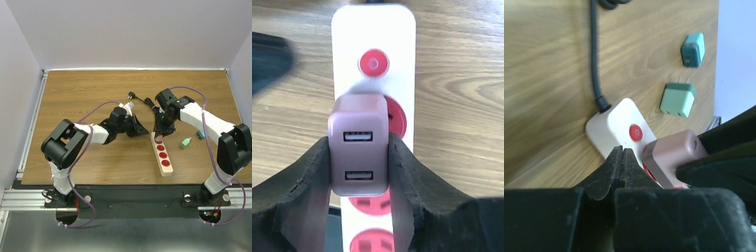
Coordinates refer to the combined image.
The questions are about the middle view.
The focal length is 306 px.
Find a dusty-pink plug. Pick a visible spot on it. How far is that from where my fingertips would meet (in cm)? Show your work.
Where the fingertips would meet: pixel (360, 142), depth ≈ 14.9 cm
Dusty-pink plug: pixel (358, 124), depth ≈ 12.8 cm
Forward = object depth - fingertip depth = 12.8 - 14.9 = -2.1 cm
Right of the fingertips ≈ 0.0 cm
Down from the fingertips ≈ -1.0 cm
Distance = √(forward² + right² + down²) = √((-2.1)² + 0.0² + (-1.0)²) = 2.3 cm
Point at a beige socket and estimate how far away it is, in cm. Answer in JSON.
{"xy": [374, 31], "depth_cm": 15.8}
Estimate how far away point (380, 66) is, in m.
0.16
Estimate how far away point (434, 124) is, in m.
0.24
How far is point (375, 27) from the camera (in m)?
0.16
